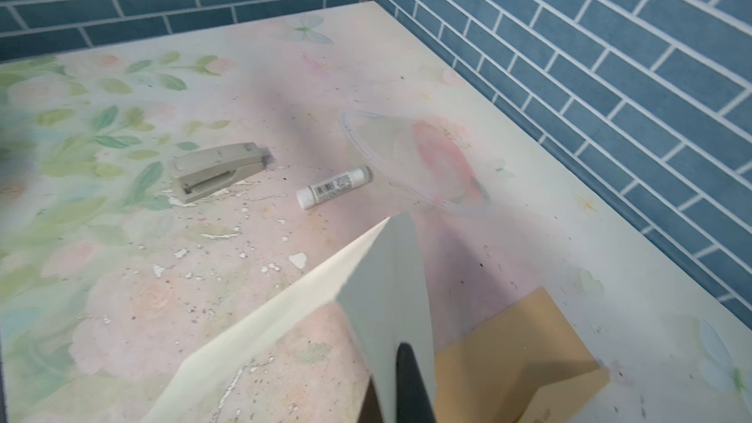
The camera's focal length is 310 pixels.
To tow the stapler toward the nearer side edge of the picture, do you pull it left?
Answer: Yes
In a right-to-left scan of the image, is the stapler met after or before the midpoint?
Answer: After
